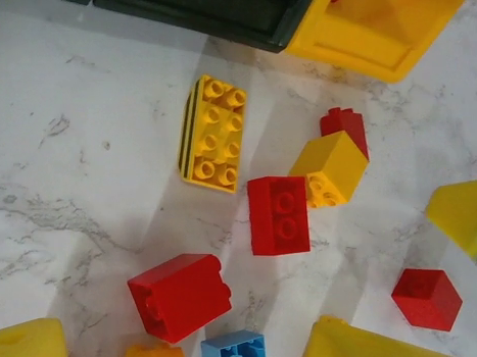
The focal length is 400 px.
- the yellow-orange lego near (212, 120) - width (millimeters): 36
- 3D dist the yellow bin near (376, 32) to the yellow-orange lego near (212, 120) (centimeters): 14.2
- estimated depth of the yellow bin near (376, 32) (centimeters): 26.8
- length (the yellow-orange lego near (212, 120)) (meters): 0.061
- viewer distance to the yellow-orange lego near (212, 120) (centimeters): 22.3
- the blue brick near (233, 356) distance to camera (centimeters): 22.8
